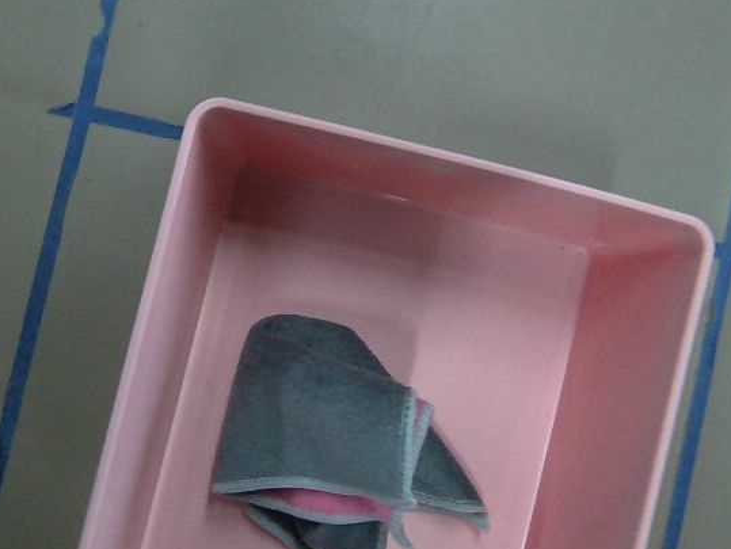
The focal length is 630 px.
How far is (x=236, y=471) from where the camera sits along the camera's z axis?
331 mm

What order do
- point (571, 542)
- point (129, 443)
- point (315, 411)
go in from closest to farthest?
point (129, 443) < point (315, 411) < point (571, 542)

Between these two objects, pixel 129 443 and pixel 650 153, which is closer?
pixel 129 443

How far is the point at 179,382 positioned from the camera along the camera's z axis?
0.363m

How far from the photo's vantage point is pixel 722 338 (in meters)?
0.401

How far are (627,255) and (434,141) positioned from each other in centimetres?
12.9

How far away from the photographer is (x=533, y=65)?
0.387 meters

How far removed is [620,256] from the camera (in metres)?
0.361

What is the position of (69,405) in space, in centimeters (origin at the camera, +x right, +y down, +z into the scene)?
(-17.2, 7.7, 36.4)

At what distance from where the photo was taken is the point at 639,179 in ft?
1.295

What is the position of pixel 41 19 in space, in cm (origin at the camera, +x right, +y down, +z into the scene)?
(-19.1, -15.0, 35.9)

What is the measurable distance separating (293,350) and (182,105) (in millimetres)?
162

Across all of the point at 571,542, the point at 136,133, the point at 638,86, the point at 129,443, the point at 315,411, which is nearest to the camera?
the point at 129,443

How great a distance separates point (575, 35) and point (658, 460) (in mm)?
253

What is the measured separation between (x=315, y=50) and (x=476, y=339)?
0.200 meters

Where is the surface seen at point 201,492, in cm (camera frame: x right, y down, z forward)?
(-9.6, 12.8, 37.1)

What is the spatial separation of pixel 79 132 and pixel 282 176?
0.122 m

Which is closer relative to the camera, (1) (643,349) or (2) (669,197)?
(1) (643,349)

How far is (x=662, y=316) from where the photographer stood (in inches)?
12.27

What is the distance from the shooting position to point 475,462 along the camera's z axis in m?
0.386

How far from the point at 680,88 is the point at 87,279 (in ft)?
1.254

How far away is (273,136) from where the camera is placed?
30.0cm
